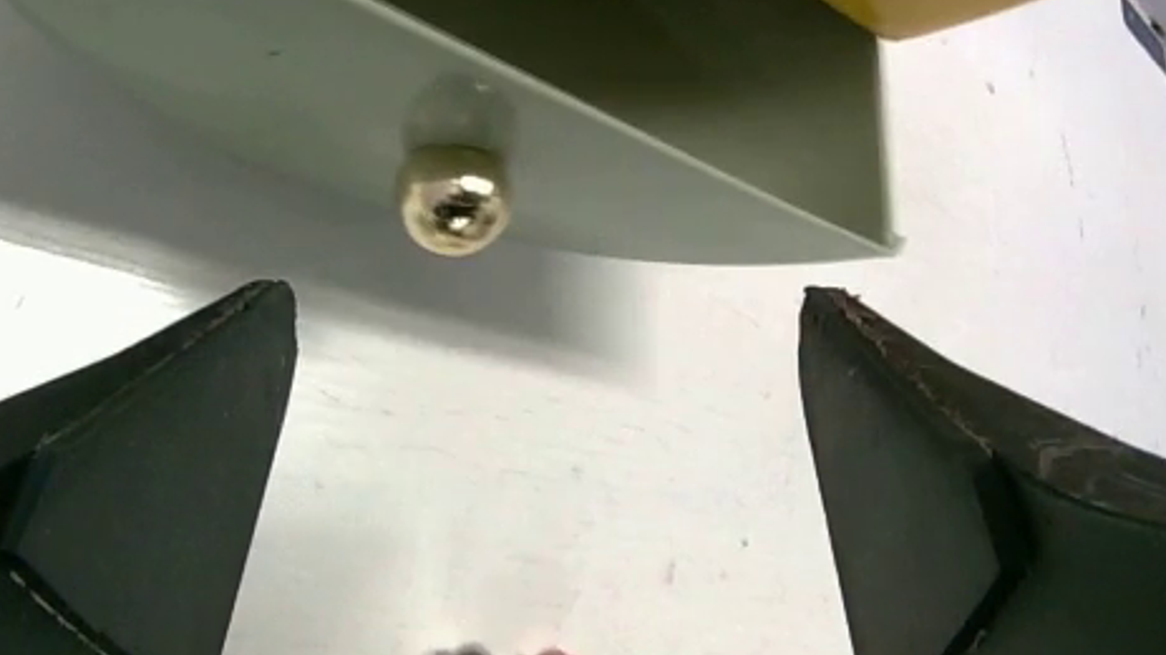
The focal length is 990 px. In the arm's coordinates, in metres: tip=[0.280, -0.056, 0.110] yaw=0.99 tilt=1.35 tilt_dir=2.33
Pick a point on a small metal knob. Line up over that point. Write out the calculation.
Small metal knob: at (452, 202)
Going straight down, the gripper lands at: (229, 386)
Error right in the image ≈ 0.009 m
Error up in the image ≈ 0.028 m
Image right, in the arm's axes = (cos(yaw), sin(yaw)) = (cos(0.99), sin(0.99)) = (0.549, 0.836)
Image up, in the arm's axes = (-sin(yaw), cos(yaw)) = (-0.836, 0.549)
Move = error right × image right + error up × image up = 0.009 × (0.549, 0.836) + 0.028 × (-0.836, 0.549) = (-0.018, 0.023) m
New position = tip + move = (0.280, -0.056) + (-0.018, 0.023) = (0.262, -0.033) m
Length of the move = √((-0.018)² + 0.023²) = 0.029 m
Lined up already (within 0.02 m)? 0.029 ≥ 0.02, so no
